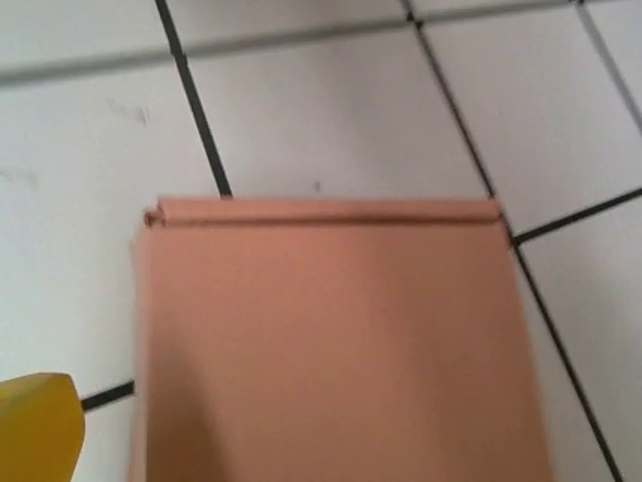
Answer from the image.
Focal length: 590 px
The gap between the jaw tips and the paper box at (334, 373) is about 5.4 cm.
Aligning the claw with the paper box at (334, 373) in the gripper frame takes 0.7 cm to the left and 3.5 cm down.
